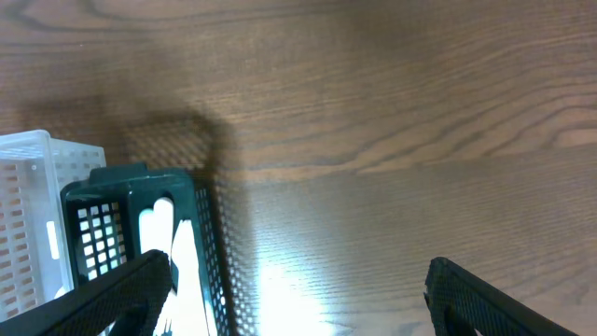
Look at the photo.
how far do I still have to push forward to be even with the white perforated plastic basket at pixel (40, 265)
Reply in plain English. Approximately 0.207 m.
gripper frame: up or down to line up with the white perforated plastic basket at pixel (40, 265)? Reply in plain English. It's down in the gripper's frame.
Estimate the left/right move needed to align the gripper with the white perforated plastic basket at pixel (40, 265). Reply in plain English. Maybe 0.311 m to the left.
